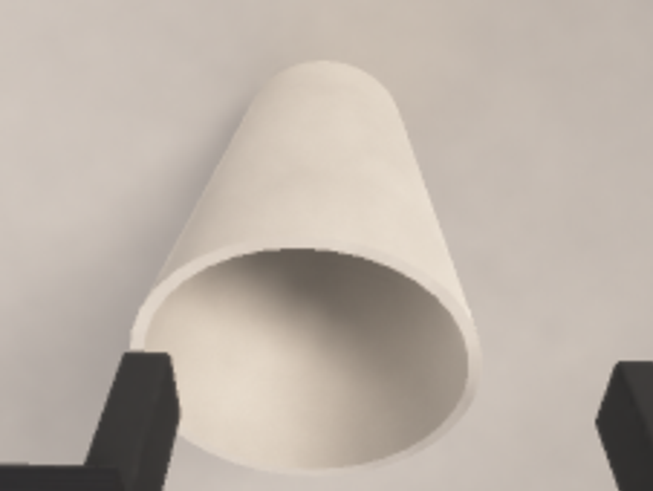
(1) what is the distance from camera to the surface at (x=590, y=258) minus the distance to the cup at (x=313, y=319)
Measure in m.
Solution: 0.062 m.
(2) Depth of the surface at (x=36, y=108) from the viewer? Measure in m.
Solution: 0.243 m.
(3) Tell me the distance from the viewpoint to the surface at (x=616, y=105). Measure in m.
Solution: 0.234 m.
(4) depth from camera for the surface at (x=244, y=218)
Measure in m.
Solution: 0.145 m.
(5) I'd like to know the distance between the surface at (x=36, y=108) and the cup at (x=313, y=319). Measure in m.
Solution: 0.127 m.
(6) From the camera, how far is the surface at (x=353, y=21)? Measure in m.
Solution: 0.218 m.
